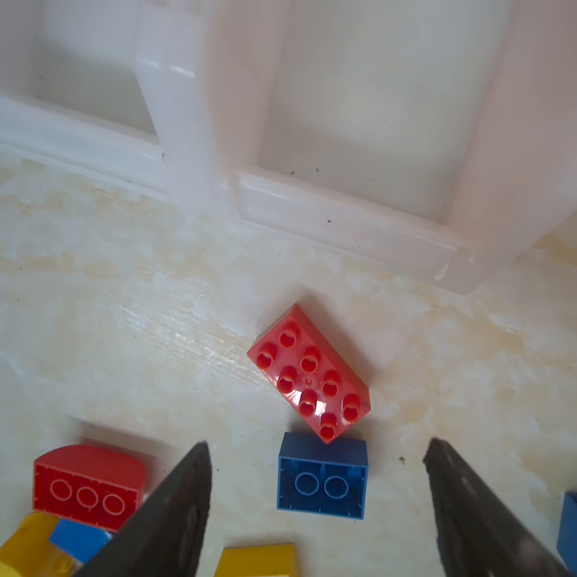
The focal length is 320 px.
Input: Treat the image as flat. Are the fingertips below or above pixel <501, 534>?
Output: above
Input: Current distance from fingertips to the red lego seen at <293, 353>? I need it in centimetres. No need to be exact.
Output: 7 cm
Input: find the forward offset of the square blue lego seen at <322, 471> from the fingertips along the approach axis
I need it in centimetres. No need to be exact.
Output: 5 cm
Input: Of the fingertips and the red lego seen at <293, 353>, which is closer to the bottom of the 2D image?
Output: the fingertips
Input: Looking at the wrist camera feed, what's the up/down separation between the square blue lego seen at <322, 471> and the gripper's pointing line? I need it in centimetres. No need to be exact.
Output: down: 8 cm
